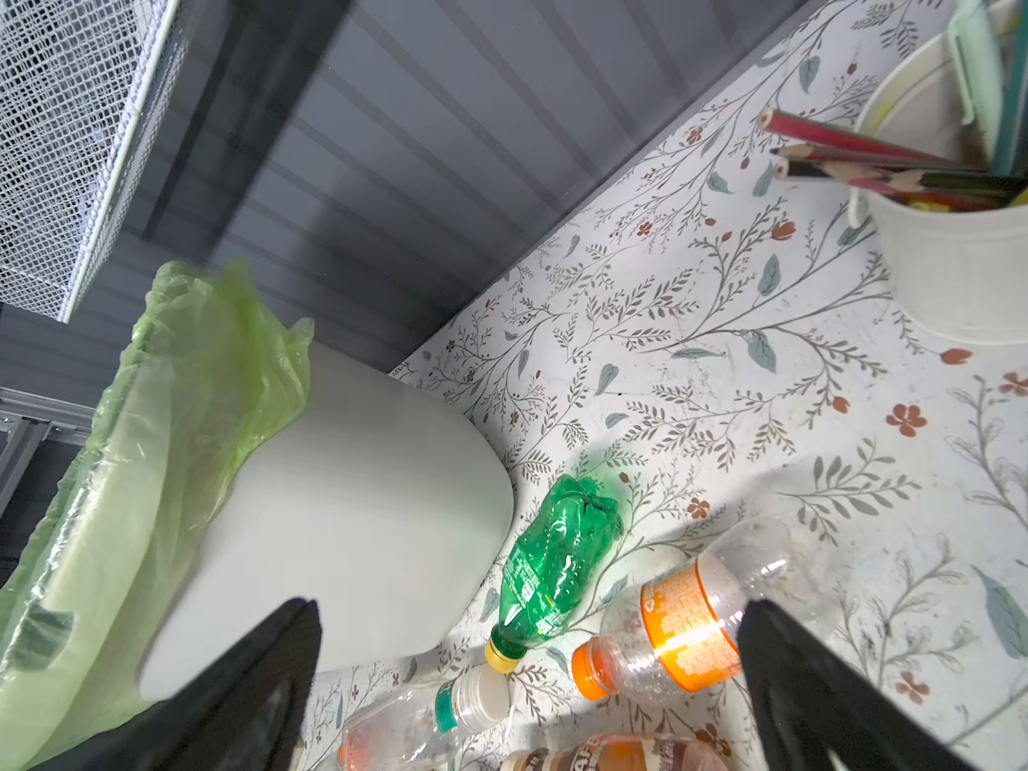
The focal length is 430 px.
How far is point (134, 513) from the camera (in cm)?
19.6
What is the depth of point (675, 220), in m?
0.396
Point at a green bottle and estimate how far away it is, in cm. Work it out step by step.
Location: (572, 534)
Edges: (509, 554), (582, 598)
Size in pixels = √((582 − 509)² + (598 − 554)²) = 85 px
Physical size ≈ 6.6 cm
Depth = focal length × physical size ÷ size in pixels = 430 × 6.6 ÷ 85 = 33.4 cm
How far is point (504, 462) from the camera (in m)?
0.452
